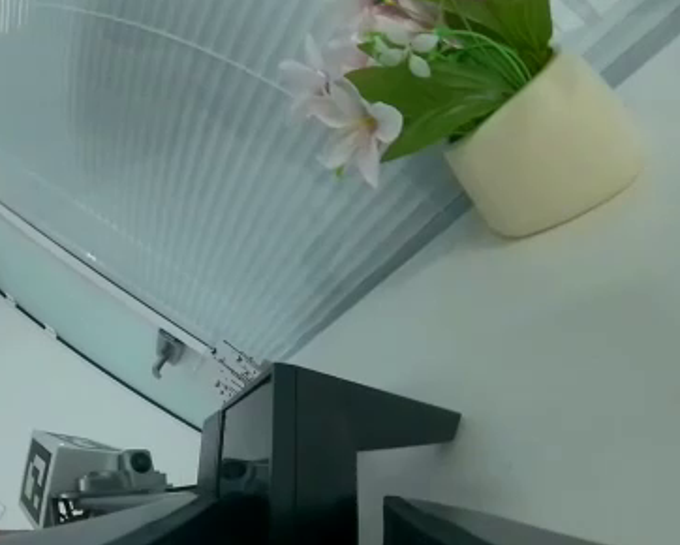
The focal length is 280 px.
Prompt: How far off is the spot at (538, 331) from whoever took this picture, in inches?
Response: 6.0 inches

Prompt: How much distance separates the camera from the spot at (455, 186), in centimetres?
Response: 34.8 centimetres

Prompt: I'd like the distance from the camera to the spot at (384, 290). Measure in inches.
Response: 14.9 inches

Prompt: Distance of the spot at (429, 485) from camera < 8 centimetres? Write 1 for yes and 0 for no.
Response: 0

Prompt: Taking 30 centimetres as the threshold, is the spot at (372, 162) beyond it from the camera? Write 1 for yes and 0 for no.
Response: 0

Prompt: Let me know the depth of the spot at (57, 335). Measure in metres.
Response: 1.061 metres

